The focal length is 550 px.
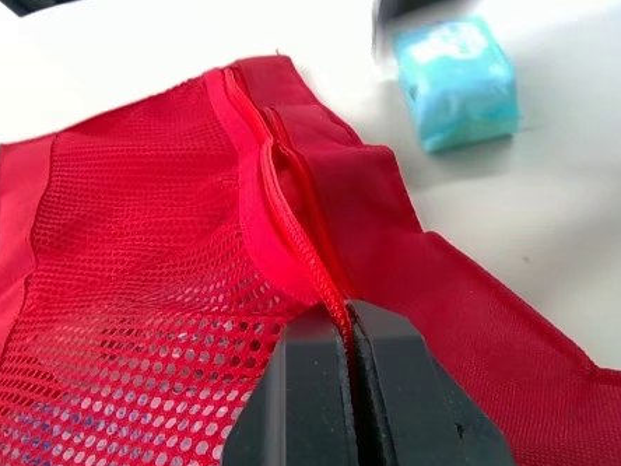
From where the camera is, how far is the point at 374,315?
85 mm

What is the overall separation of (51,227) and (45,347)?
72 mm

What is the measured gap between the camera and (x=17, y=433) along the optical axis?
0.145 metres

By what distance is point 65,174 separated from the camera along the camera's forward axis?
0.242 metres

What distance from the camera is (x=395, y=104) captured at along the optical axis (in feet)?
0.859

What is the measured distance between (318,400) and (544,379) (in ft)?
0.313

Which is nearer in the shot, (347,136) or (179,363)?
(179,363)

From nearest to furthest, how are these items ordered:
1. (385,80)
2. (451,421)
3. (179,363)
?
(451,421)
(179,363)
(385,80)

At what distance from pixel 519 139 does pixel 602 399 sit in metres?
0.121

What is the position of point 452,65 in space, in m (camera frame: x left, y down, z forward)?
(-0.058, -0.068, 0.230)

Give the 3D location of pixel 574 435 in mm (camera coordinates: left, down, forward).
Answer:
(-61, 47, 126)

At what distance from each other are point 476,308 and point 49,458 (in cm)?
12.4

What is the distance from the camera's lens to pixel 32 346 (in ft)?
0.543

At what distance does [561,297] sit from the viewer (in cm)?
16.5

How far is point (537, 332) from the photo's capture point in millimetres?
151

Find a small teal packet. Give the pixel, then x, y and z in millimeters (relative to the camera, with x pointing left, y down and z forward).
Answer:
[458, 81], at (-58, -60, 224)

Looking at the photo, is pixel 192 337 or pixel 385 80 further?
pixel 385 80

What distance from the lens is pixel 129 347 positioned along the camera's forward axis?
145 millimetres
